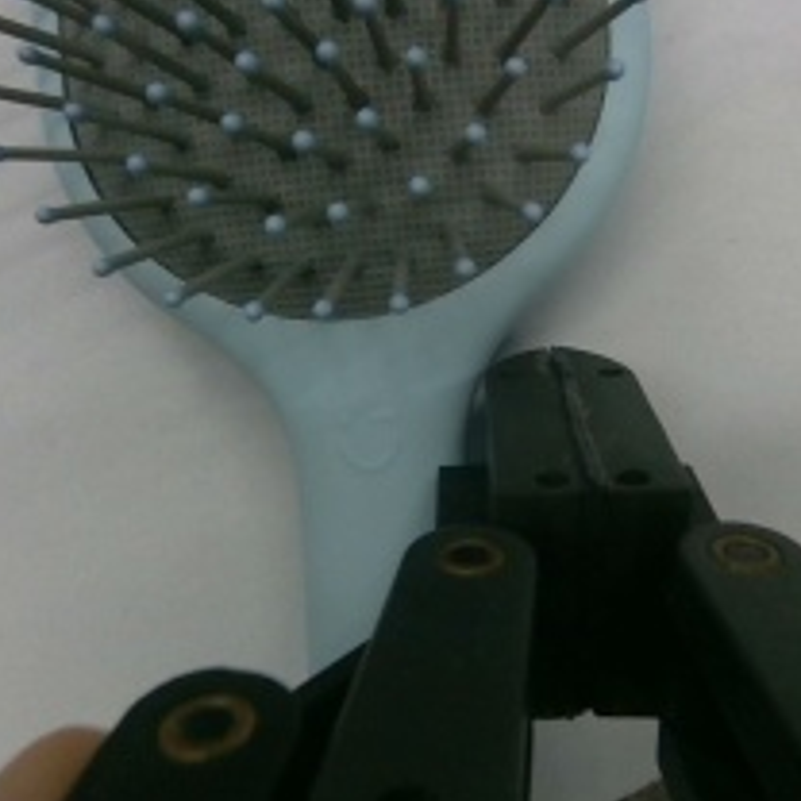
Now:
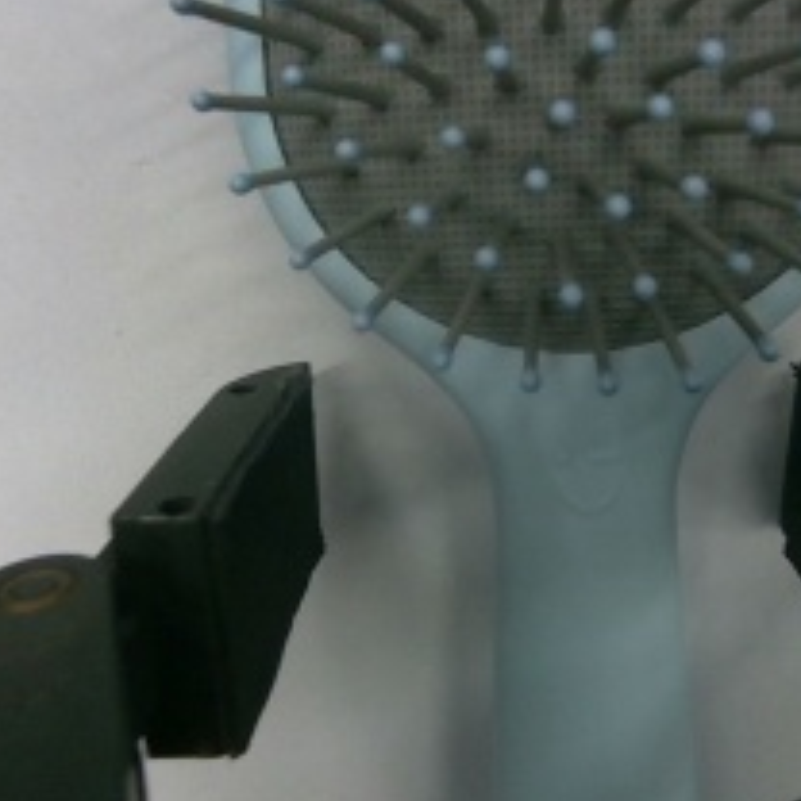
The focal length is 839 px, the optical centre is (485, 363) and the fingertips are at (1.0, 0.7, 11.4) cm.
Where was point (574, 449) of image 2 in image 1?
[355, 411]
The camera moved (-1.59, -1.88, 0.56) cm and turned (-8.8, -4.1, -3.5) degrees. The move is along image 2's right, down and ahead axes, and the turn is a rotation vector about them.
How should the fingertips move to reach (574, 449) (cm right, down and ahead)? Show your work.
In image 1: (355, 411)
Lens distortion: small
Without the rotation = (355, 411) rotated by (8.8, 4.1, 3.5) degrees = (417, 276)
Parallax in y = 276 - 449 = -173 px
Pixels from centre = 276 - 363 = -87 px
Depth = (focal length * move down - pixels from centre * move ahead) / parallax = (839 * (-1.88) - (-87) * 0.56) / (-173) = (-1577.32 - (-48.72)) / (-173) = -1528.6 / (-173) = 8.8 cm
Right of the camera = (x - centre x) * depth / focal length = (574 - 485) * 8.8 / 839 = 0.9 cm
Down from the camera = (y - centre y) * depth / focal length = (449 - 363) * 8.8 / 839 = 0.9 cm
Offset = (right, down, depth) - fingertips = (0.9, 0.9, 8.8) - (1.0, 0.7, 11.4) = (-0.1, 0.2, -2.6) cm
Would the fingertips close on that exact spot? yes
